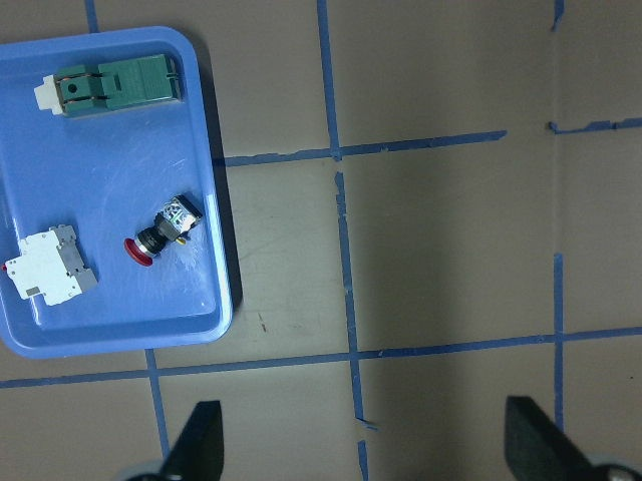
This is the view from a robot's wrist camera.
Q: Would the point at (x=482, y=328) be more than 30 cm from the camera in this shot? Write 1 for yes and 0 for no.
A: 1
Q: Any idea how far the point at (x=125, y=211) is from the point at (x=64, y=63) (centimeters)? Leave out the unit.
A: 16.1
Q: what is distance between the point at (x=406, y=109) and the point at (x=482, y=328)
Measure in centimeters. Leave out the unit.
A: 26.2
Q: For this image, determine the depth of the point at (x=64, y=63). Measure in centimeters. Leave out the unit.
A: 47.4
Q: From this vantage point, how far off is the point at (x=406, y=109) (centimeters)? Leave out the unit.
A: 49.3
